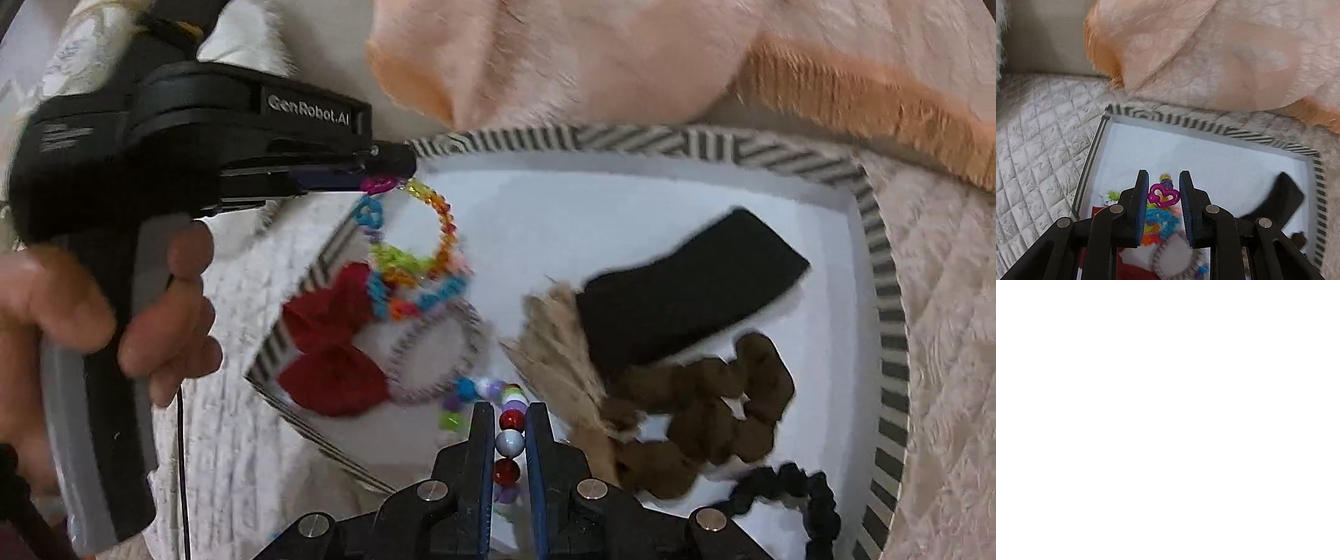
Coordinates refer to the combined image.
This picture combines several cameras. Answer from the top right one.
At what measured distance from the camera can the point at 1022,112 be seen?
0.22 meters

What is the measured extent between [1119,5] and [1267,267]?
210 mm

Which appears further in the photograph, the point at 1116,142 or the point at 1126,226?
the point at 1116,142

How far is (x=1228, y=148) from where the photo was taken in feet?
0.74

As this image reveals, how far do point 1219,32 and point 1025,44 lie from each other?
0.33 meters

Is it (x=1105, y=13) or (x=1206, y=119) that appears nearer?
(x=1105, y=13)

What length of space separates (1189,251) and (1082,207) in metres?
0.12

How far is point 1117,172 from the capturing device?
0.20m

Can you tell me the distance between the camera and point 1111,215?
0.237 ft

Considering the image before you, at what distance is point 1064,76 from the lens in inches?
11.06

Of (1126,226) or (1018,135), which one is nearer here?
(1126,226)

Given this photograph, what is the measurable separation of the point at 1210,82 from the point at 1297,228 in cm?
25.3

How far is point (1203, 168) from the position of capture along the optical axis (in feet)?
0.69

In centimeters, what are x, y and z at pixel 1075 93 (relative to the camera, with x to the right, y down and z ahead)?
(-15.4, -7.6, 25.5)

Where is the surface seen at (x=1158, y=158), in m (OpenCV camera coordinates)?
(-0.011, 0.022, 0.209)

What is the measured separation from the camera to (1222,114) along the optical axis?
25.6 centimetres

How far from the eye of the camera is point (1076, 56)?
0.813 feet
